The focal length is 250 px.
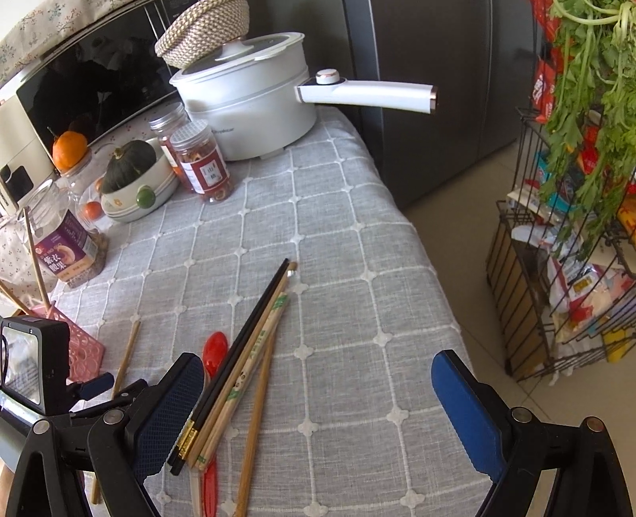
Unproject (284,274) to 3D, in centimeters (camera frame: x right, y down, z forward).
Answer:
(-3.7, 0.7, 31.5)

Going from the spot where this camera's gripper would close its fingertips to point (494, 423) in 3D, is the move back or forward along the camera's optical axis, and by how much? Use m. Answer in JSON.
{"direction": "back", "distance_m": 0.068}

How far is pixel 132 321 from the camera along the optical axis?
31.5 centimetres

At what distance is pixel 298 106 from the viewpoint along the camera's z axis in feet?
1.398

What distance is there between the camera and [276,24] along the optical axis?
1.795 ft

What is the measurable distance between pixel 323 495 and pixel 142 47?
0.784 meters

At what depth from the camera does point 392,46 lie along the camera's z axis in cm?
40.3

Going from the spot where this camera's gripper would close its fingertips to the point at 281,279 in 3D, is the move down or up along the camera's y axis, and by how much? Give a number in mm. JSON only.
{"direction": "up", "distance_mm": 24}

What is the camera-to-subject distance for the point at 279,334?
276 mm

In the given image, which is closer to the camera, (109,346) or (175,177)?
(109,346)

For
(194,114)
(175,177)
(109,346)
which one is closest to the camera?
(109,346)

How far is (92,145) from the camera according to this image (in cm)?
47.6

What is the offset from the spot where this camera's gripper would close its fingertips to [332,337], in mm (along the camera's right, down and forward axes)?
(11, 28, 136)

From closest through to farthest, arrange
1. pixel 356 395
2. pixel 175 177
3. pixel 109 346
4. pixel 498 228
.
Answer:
1. pixel 356 395
2. pixel 109 346
3. pixel 175 177
4. pixel 498 228

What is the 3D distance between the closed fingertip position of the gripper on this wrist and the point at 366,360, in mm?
130

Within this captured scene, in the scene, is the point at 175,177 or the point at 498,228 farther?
the point at 498,228

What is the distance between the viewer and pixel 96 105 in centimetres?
42.9

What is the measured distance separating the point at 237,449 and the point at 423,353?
0.183 m

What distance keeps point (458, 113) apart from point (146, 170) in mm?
724

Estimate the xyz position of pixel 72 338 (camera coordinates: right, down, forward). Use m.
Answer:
(-0.289, 0.083, 0.244)

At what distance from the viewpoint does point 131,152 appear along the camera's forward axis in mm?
393

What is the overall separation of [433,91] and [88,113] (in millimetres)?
679

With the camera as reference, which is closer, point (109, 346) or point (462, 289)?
point (109, 346)

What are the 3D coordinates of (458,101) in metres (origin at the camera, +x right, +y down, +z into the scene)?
(0.349, -0.417, 0.592)

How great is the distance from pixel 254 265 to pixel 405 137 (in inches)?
17.82

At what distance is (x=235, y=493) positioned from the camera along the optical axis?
0.601 feet

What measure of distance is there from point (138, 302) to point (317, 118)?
43.2 cm
